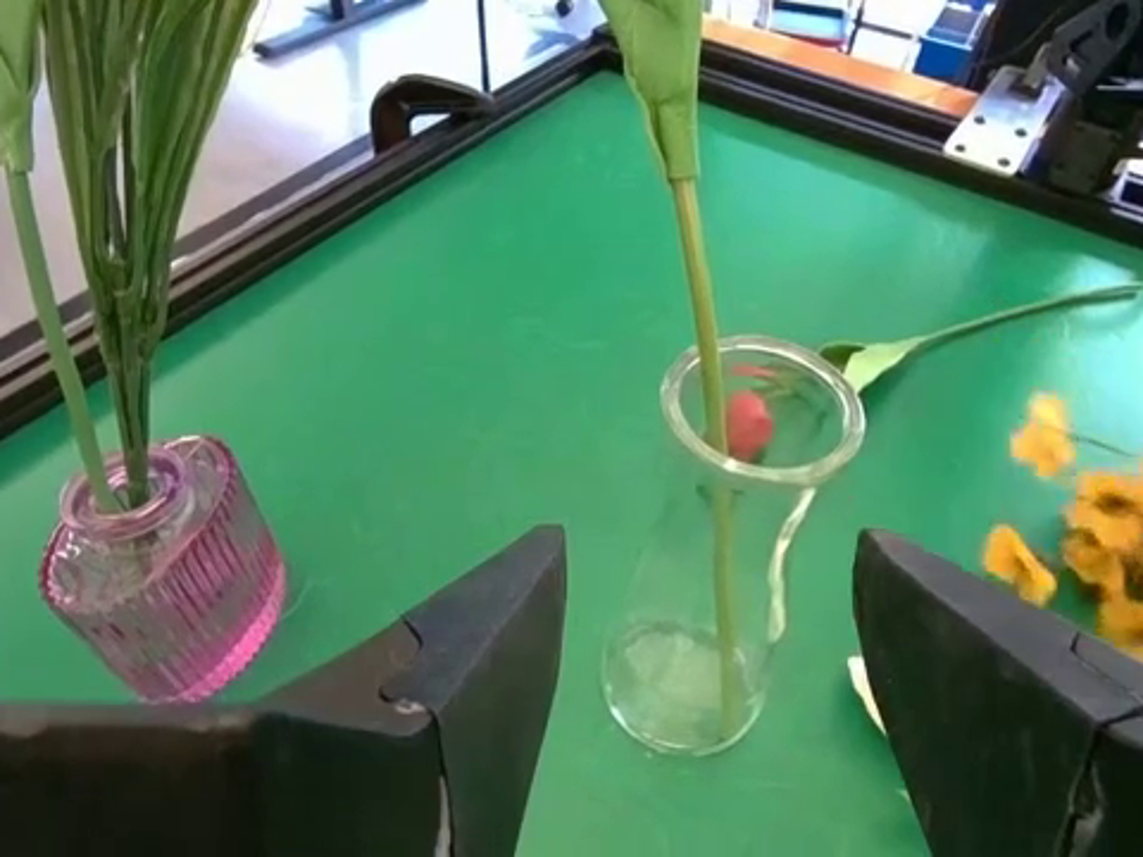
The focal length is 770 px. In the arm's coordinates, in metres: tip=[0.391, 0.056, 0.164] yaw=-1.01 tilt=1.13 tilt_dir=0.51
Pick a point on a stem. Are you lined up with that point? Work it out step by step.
Stem: at (86, 451)
Where the gripper would land if lowered vertically: below the picture
Offset right in the picture: about -0.155 m
Offset up in the picture: about 0.083 m
Picture right, in the arm's axes = (cos(yaw), sin(yaw)) = (cos(-1.01), sin(-1.01)) = (0.532, -0.847)
Picture up, in the arm's axes = (-sin(yaw), cos(yaw)) = (0.847, 0.532)
Move = offset right * picture right + offset up * picture up = -0.155 * (0.532, -0.847) + 0.083 * (0.847, 0.532) = (-0.012, 0.175) m
Goal = tip + move = (0.391, 0.056) + (-0.012, 0.175) = (0.379, 0.231) m
Distance to move = sqrt((-0.012)^2 + 0.175^2) = 0.175 m
Lined up (within 0.02 m)? 0.175 >= 0.02, so no
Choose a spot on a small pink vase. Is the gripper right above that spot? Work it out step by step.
Small pink vase: at (160, 582)
Where the gripper would land if lowered vertically: below the picture
Offset right in the picture: about -0.138 m
Offset up in the picture: about 0.064 m
Picture right, in the arm's axes = (cos(yaw), sin(yaw)) = (cos(-1.01), sin(-1.01)) = (0.532, -0.847)
Picture up, in the arm's axes = (-sin(yaw), cos(yaw)) = (0.847, 0.532)
Move = offset right * picture right + offset up * picture up = -0.138 * (0.532, -0.847) + 0.064 * (0.847, 0.532) = (-0.019, 0.151) m
Goal = tip + move = (0.391, 0.056) + (-0.019, 0.151) = (0.372, 0.207) m
Distance to move = sqrt((-0.019)^2 + 0.151^2) = 0.152 m
Lined up (within 0.02 m)? 0.152 >= 0.02, so no
